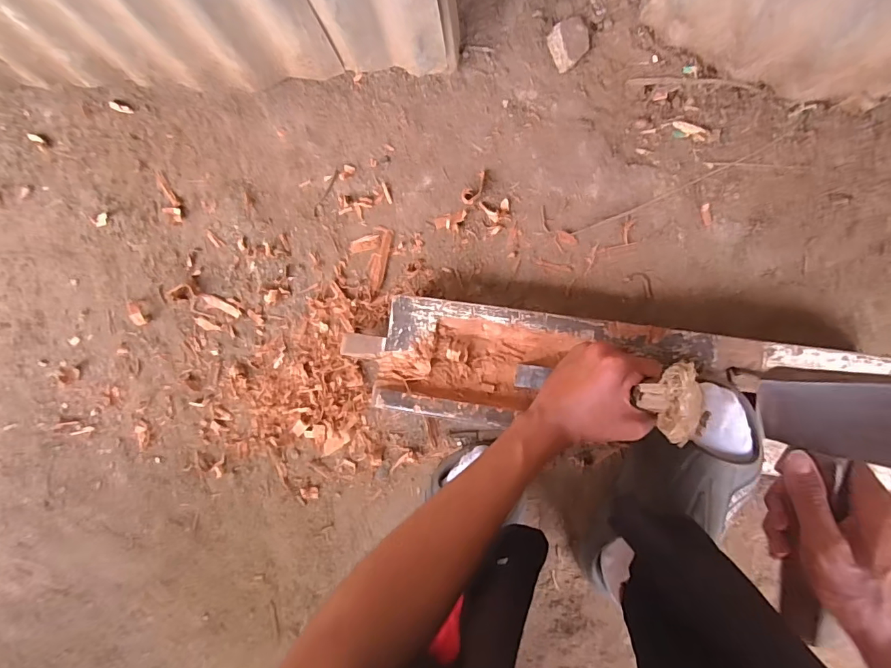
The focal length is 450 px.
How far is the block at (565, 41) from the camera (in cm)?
57.4
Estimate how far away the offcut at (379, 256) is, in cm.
60.7
